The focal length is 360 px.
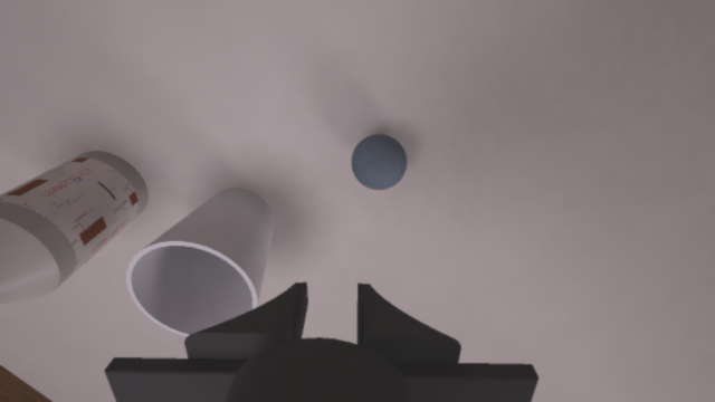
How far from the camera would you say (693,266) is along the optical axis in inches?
12.25

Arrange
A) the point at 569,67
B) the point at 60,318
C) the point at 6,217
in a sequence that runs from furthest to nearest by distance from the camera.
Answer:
the point at 60,318 > the point at 569,67 > the point at 6,217

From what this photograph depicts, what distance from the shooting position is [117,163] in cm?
27.8

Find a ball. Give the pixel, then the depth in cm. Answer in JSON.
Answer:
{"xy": [379, 162], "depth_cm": 23.6}

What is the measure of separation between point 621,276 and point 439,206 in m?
0.182

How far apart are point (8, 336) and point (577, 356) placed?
0.614 meters

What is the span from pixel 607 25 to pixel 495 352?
12.11 inches

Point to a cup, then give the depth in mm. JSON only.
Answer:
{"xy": [200, 276], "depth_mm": 277}

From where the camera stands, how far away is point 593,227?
0.973 feet

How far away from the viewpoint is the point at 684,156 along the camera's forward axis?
0.868 feet

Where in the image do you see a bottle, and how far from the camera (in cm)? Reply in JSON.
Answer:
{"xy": [64, 221], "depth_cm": 22.1}

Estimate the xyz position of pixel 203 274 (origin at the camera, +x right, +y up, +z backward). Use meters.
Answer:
(-0.120, -0.057, -0.280)

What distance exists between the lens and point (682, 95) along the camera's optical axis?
244 mm

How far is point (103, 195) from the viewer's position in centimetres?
25.2

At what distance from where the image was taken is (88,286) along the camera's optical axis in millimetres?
353

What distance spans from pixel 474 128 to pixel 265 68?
154 mm

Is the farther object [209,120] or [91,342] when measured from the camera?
[91,342]

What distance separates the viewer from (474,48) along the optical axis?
23.5 centimetres

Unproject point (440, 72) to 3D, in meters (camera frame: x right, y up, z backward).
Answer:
(0.057, 0.088, -0.243)

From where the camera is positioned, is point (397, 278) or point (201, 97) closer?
point (201, 97)
